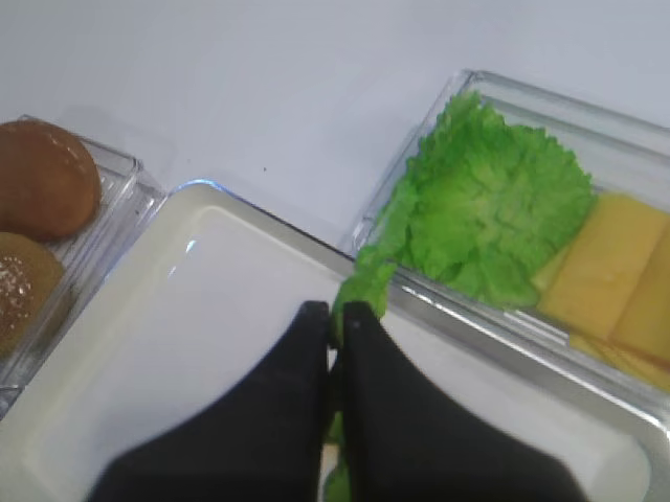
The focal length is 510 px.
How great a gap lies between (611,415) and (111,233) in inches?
14.53

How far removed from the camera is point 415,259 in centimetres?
29.5

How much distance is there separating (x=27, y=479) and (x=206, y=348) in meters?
0.149

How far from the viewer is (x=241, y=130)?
42.6cm

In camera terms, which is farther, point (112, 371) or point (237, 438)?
point (112, 371)

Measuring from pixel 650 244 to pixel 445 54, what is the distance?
8.23 inches

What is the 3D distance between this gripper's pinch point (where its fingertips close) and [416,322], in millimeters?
214

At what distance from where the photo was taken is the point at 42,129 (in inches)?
15.03

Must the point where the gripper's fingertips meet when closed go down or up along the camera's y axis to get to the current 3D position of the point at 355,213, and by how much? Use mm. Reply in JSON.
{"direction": "up", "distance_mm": 41}

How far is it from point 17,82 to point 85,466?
0.386 metres

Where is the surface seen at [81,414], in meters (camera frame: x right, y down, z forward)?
(-0.181, 0.126, 0.362)

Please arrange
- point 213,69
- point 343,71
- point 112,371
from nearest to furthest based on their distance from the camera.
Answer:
point 112,371 < point 343,71 < point 213,69

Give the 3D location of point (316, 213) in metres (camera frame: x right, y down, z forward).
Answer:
(-0.016, -0.016, 0.380)

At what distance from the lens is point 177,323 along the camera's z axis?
1.216 ft

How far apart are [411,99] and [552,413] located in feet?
0.787

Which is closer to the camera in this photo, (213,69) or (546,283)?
(546,283)

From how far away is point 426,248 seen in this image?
0.298 meters

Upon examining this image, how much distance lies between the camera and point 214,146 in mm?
427

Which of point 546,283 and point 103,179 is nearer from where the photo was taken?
point 546,283

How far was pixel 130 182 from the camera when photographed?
0.432m

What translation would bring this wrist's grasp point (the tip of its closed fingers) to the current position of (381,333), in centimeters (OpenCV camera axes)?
(0.9, -0.6, -2.3)

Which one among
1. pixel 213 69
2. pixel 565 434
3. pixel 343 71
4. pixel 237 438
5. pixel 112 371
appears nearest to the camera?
pixel 237 438

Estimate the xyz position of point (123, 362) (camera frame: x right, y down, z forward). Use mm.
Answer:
(-154, 91, 370)

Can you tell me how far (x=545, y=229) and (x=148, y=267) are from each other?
0.924ft

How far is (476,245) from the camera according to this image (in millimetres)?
302

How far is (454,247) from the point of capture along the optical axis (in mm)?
300

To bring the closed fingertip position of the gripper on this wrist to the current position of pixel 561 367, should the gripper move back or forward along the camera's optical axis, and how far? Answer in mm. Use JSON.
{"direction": "forward", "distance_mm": 153}
